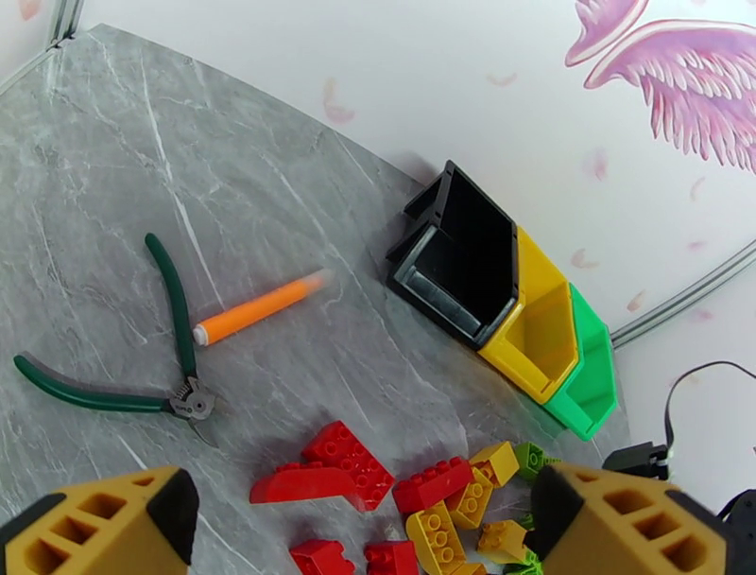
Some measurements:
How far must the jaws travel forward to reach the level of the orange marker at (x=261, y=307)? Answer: 18.8 cm
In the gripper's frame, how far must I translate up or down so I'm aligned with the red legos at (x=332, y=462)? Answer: down by 12.7 cm
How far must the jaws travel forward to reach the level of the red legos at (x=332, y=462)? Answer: 11.1 cm
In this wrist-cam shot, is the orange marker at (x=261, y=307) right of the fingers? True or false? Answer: false
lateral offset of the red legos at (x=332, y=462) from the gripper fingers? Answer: left by 2.5 cm
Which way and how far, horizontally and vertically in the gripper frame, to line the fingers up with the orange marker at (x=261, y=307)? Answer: left by 7.7 cm, down by 5.2 cm
